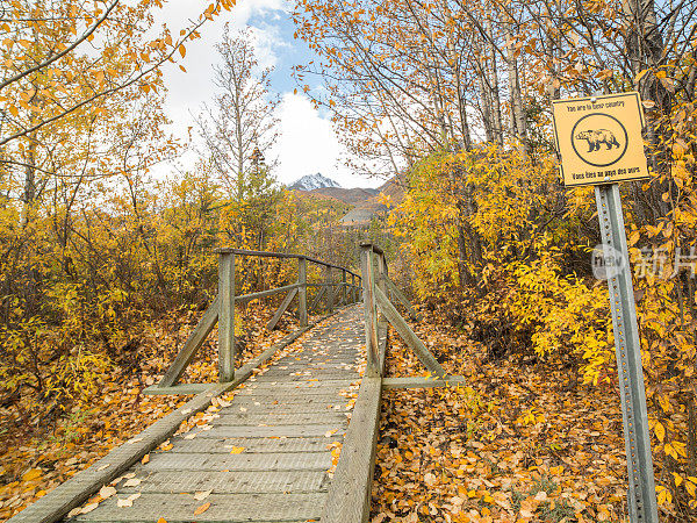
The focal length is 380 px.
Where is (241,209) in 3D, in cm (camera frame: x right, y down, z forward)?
(-224, -111, 844)

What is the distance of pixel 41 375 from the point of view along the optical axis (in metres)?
5.49

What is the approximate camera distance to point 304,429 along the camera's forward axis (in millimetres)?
3182

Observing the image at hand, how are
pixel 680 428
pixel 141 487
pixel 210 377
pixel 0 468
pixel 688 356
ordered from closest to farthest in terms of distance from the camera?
pixel 688 356
pixel 141 487
pixel 680 428
pixel 0 468
pixel 210 377

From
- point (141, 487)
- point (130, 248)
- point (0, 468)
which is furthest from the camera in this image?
point (130, 248)

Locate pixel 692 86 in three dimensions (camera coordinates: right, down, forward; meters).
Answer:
(2.58, -1.31, 2.60)

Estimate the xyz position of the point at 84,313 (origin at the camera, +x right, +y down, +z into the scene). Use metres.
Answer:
(-4.04, 0.80, 6.33)

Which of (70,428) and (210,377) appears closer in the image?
(70,428)

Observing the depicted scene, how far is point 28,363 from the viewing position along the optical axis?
5.80 metres

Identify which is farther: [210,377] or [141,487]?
[210,377]

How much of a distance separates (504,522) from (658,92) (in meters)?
3.43

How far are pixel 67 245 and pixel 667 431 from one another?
26.6 ft

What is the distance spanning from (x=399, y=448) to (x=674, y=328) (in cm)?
263

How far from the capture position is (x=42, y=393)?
5287mm

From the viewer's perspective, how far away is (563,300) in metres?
4.28

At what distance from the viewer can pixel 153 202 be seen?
7.59 meters

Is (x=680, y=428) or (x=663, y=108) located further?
(x=680, y=428)

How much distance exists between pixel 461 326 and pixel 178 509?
5578 mm

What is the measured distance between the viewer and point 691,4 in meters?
2.62

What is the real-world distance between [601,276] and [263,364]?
13.3 feet

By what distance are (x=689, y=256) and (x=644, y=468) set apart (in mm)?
1439

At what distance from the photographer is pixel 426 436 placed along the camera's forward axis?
13.4 feet

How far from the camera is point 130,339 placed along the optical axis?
6597 mm
